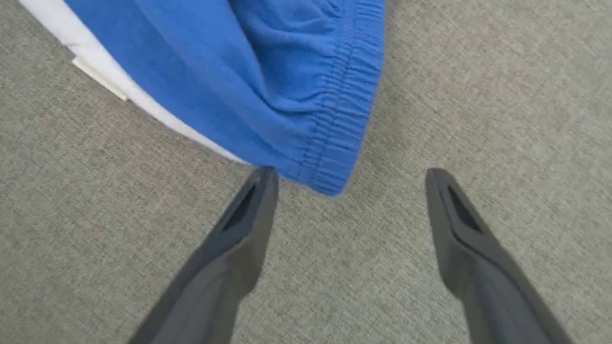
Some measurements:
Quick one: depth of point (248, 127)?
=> 13.5 cm
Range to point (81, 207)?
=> 16.4 cm
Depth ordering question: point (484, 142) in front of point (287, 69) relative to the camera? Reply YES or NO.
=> NO
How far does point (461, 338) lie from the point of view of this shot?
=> 16.2 cm
